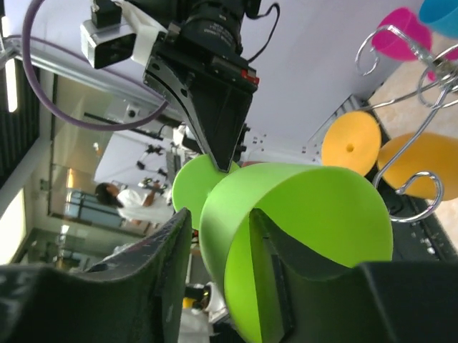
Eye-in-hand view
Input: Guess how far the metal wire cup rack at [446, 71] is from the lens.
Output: The metal wire cup rack at [446, 71] sits about 22.0 cm away.
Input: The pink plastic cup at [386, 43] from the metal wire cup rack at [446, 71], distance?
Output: About 38.8 cm apart.
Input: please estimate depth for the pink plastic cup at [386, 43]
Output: 53.9 cm, roughly.
